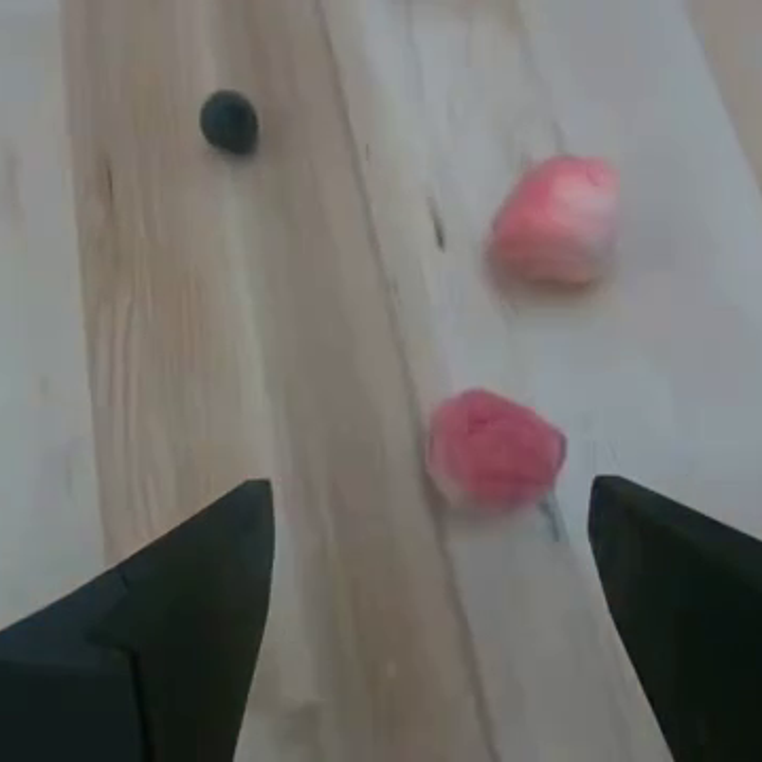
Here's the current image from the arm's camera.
Input: Estimate the sideways and vertical offset of the small dark berry from the gripper's line of sight.
Output: left 47 mm and up 57 mm
